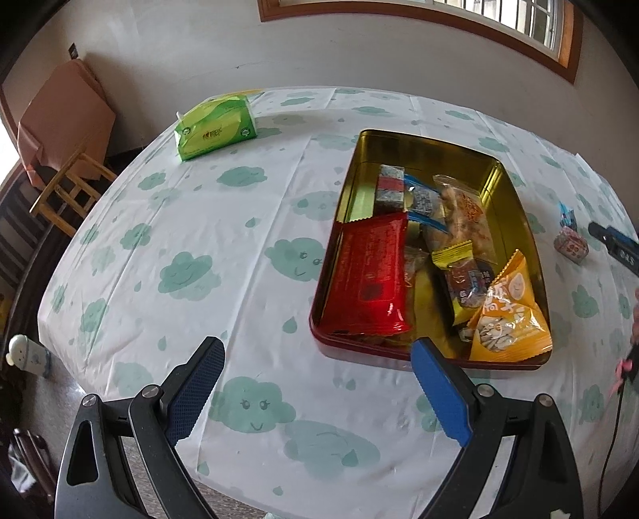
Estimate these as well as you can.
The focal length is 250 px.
farthest of the point at [381, 440] and the point at [266, 268]: point at [266, 268]
estimated depth of the point at [260, 226] (cm): 24.4
the point at [242, 272] depth value (cm): 21.8
range to the point at [273, 399] (cm): 16.0
true distance the point at [170, 106] to the point at [266, 268] (cm): 174.4
viewer distance to the point at [170, 106] (cm): 116.3
